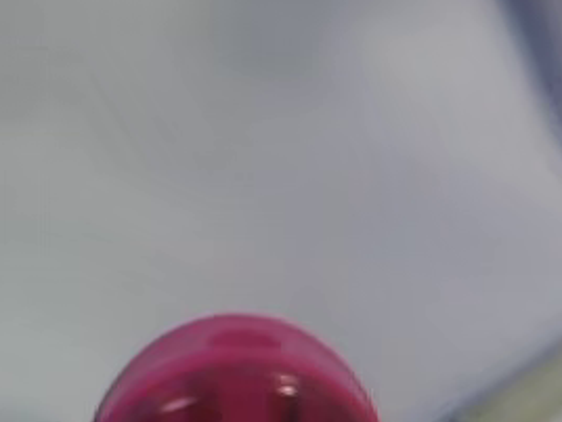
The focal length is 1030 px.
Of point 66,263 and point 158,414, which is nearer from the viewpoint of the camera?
point 158,414

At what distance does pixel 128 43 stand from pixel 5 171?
0.143ft

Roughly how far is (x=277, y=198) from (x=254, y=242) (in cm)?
1.2

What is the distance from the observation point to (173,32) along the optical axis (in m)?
0.251

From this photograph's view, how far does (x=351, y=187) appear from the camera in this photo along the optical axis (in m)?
0.245

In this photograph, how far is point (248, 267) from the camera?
0.244 metres

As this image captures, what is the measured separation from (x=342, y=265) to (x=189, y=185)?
41mm

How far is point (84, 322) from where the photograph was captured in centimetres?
24.4

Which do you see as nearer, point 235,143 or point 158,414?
point 158,414

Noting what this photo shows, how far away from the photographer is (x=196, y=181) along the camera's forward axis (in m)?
0.247

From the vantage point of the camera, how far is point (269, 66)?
24.9 cm

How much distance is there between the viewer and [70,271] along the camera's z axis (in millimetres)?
245

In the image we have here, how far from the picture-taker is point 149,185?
0.811 feet

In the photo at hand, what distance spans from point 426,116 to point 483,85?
15 millimetres

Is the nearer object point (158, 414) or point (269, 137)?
point (158, 414)

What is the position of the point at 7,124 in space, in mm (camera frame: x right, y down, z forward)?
(-67, -21, 250)

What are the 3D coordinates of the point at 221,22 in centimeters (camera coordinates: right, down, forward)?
(-1.5, -4.6, 25.1)

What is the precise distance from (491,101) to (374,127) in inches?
1.09

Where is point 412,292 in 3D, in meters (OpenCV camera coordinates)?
(0.030, 0.019, 0.242)

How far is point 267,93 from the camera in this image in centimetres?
24.9

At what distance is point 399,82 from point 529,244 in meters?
0.048
